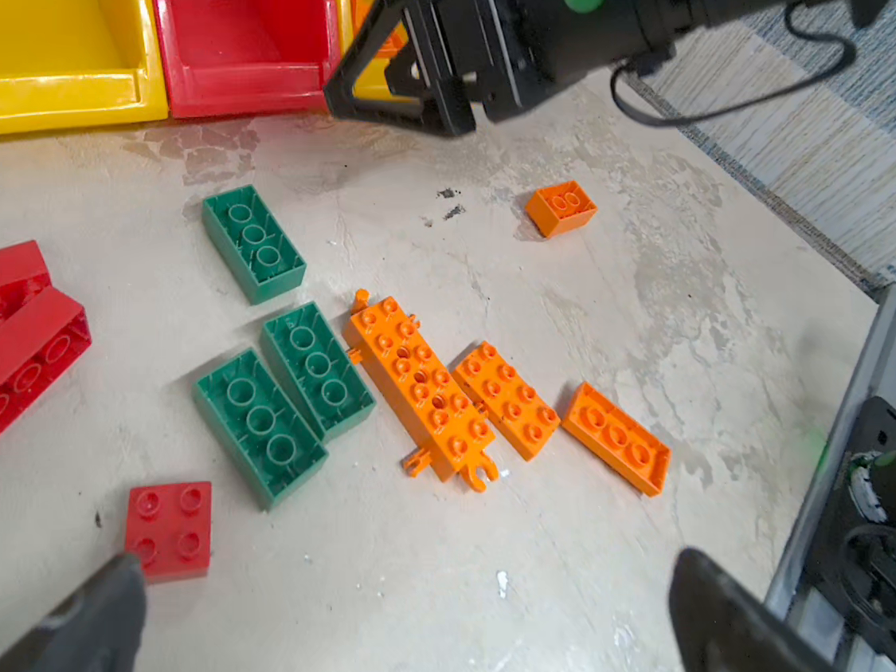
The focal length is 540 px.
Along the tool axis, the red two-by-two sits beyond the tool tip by 8.8 cm.
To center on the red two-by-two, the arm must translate left.
